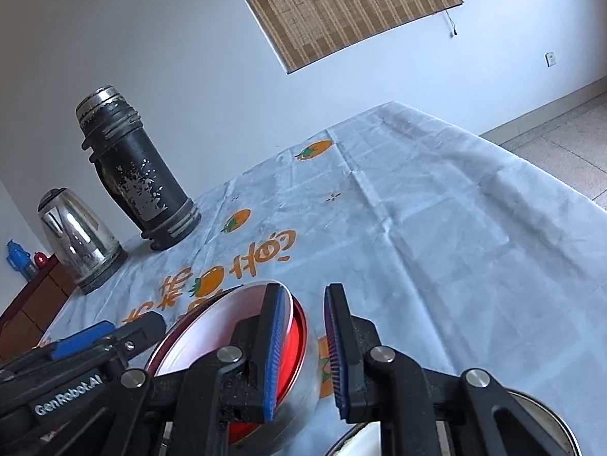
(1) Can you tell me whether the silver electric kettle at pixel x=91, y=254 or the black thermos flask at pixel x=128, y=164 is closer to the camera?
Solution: The black thermos flask.
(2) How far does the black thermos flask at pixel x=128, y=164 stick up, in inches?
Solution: About 12.1 inches.
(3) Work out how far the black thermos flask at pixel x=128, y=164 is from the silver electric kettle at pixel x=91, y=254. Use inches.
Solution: About 10.6 inches.
